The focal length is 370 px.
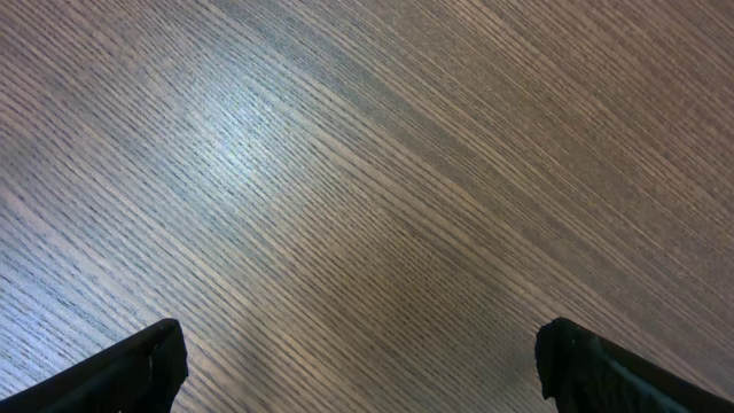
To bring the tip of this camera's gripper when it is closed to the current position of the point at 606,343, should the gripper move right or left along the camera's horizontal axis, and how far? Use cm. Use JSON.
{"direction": "right", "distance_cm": 5.1}

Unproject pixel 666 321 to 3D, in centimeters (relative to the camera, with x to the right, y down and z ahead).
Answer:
(13.4, 5.2, 16.6)

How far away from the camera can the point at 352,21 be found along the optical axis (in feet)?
0.518

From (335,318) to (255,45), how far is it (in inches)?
4.58

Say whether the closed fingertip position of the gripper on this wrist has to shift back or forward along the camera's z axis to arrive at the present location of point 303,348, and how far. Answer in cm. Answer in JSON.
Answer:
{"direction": "forward", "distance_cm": 5.2}

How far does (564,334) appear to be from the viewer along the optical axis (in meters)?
0.089

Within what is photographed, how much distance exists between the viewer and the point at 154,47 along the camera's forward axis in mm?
148

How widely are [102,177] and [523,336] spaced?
0.598 ft

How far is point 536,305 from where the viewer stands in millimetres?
160

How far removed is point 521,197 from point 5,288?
8.07 inches

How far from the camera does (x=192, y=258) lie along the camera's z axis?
0.145m

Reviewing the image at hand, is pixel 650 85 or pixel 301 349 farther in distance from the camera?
pixel 650 85

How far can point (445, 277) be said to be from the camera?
0.511 ft

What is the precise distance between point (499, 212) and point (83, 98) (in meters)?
0.175

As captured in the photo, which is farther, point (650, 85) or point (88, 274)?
point (650, 85)

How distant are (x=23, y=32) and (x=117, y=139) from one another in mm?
54

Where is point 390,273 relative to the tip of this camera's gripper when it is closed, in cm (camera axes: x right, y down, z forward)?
(1.0, -0.7, 5.8)

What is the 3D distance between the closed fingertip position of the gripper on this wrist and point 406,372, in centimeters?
6.7

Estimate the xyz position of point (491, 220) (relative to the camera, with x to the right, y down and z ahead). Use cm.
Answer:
(5.2, 0.6, 16.0)

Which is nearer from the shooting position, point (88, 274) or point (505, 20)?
point (88, 274)

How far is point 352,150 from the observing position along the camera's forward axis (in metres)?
0.155

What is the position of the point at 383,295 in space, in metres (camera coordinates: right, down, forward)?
(0.006, 0.036, 0.152)

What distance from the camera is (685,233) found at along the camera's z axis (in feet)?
0.557

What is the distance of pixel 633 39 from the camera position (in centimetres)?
17.3

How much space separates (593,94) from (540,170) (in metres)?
0.045
